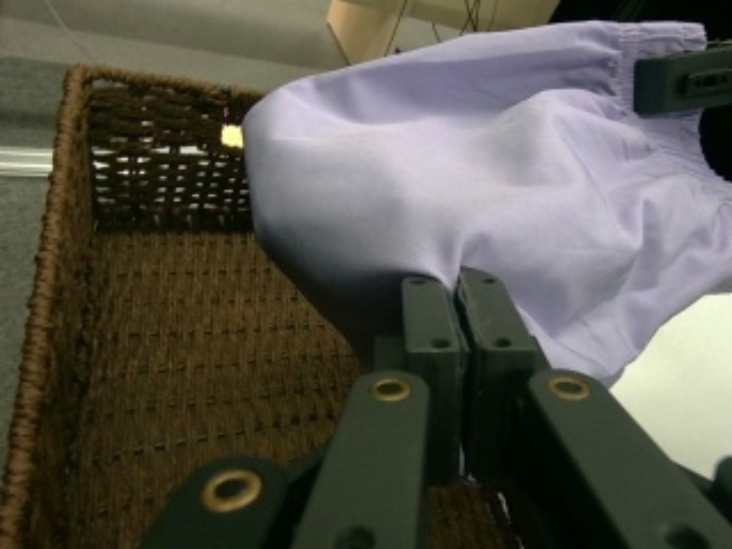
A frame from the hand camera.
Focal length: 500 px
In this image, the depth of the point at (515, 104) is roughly 206 mm.
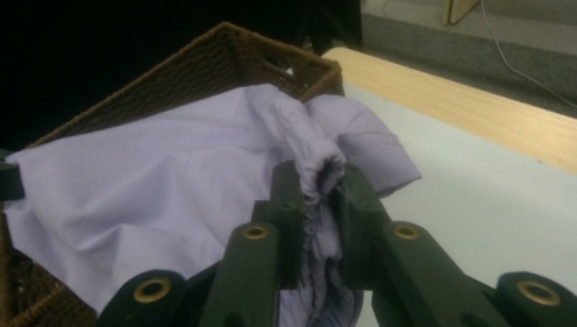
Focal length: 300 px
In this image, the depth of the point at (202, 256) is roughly 120 mm.
